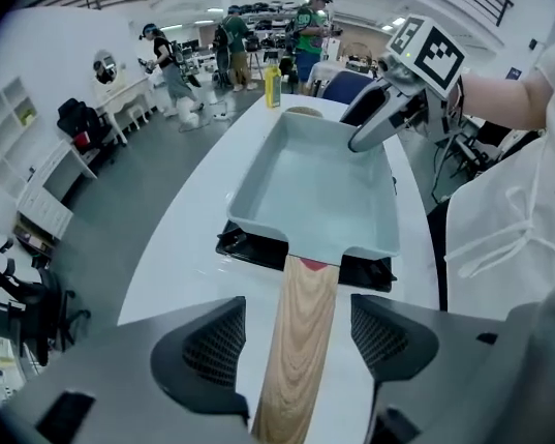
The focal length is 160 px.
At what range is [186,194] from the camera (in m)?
0.345

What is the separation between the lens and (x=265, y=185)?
191mm

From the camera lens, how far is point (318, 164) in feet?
0.678

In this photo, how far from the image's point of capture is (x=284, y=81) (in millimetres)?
2618

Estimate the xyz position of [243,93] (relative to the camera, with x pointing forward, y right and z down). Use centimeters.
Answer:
(248.6, -72.2, -244.9)

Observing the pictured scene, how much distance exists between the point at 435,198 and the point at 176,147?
3217mm

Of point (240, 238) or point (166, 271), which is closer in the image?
point (240, 238)

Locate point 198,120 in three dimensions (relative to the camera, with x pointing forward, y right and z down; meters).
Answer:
(2.012, -1.221, -1.506)

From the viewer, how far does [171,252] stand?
27.7 cm

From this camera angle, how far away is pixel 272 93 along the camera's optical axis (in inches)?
18.77

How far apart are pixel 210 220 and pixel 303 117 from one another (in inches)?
9.95

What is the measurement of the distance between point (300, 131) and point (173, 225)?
306 mm

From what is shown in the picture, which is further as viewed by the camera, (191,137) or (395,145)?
(191,137)

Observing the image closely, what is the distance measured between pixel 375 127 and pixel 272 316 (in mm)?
295

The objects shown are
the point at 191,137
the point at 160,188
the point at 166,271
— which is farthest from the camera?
the point at 191,137

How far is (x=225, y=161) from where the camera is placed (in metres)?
0.391

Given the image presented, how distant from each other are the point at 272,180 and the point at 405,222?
0.321 meters

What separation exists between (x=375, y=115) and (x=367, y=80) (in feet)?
3.947

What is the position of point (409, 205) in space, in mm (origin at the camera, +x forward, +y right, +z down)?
(313, 336, -42)

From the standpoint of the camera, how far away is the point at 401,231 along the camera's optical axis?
27.8 cm

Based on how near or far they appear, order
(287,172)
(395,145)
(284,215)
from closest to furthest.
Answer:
(284,215) < (287,172) < (395,145)

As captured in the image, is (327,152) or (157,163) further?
(157,163)

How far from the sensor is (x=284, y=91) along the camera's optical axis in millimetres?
2408
